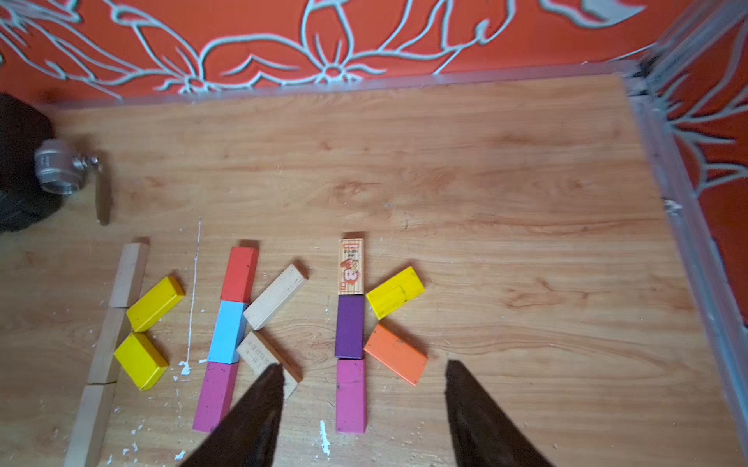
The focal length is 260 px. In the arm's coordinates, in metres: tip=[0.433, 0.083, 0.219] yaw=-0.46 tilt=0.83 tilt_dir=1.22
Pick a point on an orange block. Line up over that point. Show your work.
Orange block: pixel (395, 353)
Where the gripper would land: (389, 349)
Gap right in the image ≈ 0.006 m
Gap up in the image ≈ -0.004 m
Image right, in the arm's axes = (cos(yaw), sin(yaw)) = (cos(-0.46), sin(-0.46)) = (0.896, -0.444)
Image up, in the arm's axes = (-sin(yaw), cos(yaw)) = (0.444, 0.896)
Move = gap right × image right + gap up × image up = 0.006 × (0.896, -0.444) + (-0.004) × (0.444, 0.896) = (0.004, -0.006) m
Goal = tip + move = (0.433, 0.083) + (0.004, -0.006) = (0.437, 0.077) m
Distance to move = √(0.004² + (-0.006)²) = 0.007 m
Lined up before moving (within 0.02 m)? 0.007 < 0.02, so yes
